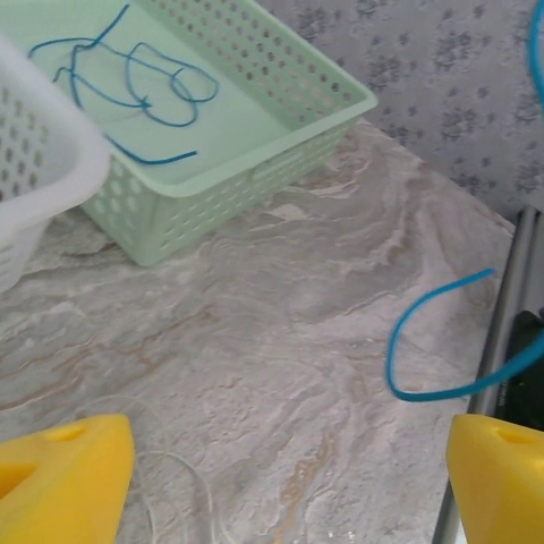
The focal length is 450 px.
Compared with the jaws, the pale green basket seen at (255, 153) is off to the left.
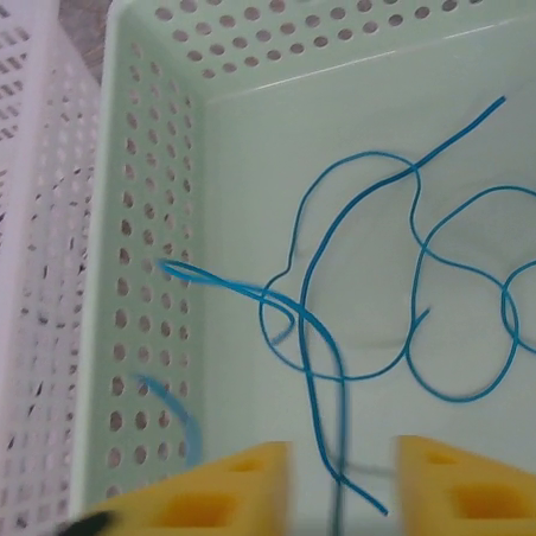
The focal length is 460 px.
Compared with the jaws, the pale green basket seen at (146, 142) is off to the left.
